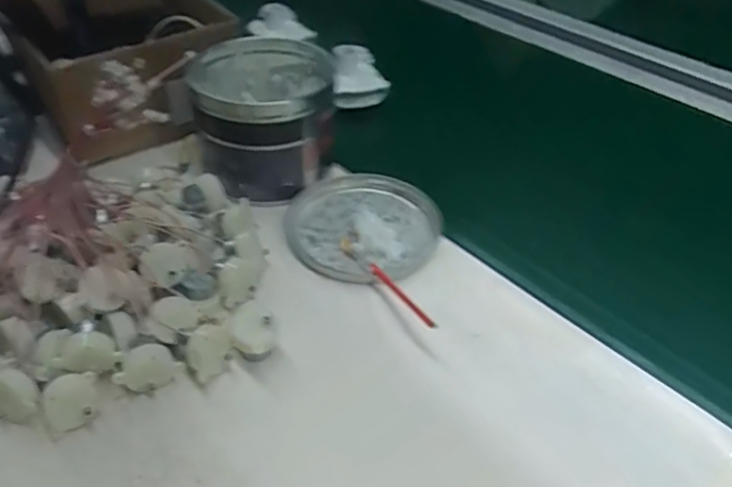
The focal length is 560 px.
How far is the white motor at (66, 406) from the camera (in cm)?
34.9
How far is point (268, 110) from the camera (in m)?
0.48
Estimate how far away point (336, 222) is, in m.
0.49
